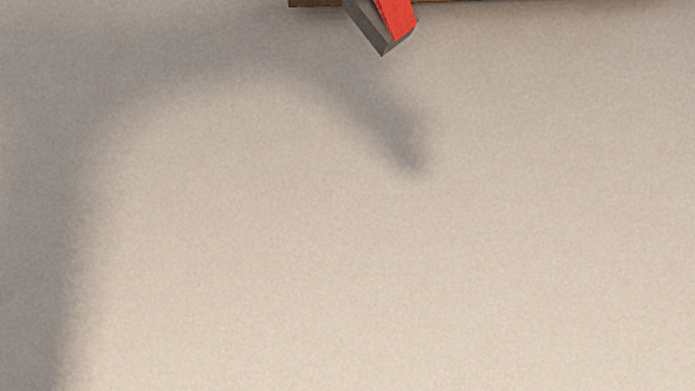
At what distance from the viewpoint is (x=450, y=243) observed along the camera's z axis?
0.971 meters

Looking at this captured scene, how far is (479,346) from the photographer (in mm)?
809

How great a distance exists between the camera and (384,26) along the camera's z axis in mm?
545

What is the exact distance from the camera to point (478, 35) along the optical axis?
5.210ft

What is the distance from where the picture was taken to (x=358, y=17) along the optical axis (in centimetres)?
56.5
